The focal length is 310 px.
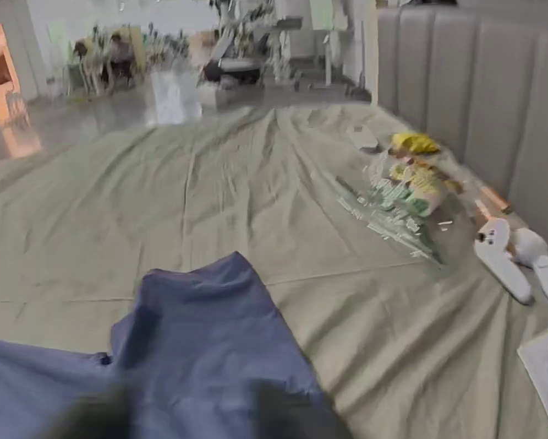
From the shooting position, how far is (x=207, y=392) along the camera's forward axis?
0.251m

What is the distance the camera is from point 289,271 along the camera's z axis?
389mm

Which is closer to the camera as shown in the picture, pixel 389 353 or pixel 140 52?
pixel 389 353

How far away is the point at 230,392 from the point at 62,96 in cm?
700.6

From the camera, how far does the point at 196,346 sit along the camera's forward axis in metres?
0.293

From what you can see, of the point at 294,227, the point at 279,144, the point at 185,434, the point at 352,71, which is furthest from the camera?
the point at 352,71

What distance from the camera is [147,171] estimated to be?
647 millimetres

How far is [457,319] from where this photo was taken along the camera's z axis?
1.061 ft

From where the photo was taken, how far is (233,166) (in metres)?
0.644

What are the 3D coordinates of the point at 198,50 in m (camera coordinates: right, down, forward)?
(-1.425, -3.704, 6.066)

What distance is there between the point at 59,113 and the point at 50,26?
2967 millimetres

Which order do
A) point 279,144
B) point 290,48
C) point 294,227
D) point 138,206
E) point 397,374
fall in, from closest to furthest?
point 397,374, point 294,227, point 138,206, point 279,144, point 290,48

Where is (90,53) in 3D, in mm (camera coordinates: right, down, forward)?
(-3269, -3324, 4753)

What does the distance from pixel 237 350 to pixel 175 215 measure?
0.280m

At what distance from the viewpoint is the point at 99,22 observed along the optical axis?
5.325 metres

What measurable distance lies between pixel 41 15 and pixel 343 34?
6323 millimetres

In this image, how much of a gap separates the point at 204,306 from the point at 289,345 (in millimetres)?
105

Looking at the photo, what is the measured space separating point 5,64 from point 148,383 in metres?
8.021

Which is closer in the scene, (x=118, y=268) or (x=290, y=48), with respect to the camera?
(x=118, y=268)

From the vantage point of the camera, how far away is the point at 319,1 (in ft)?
11.040

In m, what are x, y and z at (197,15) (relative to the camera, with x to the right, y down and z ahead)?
(-1.402, -4.560, 5.882)

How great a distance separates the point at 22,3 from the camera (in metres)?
4.140

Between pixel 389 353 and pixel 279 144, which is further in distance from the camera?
pixel 279 144
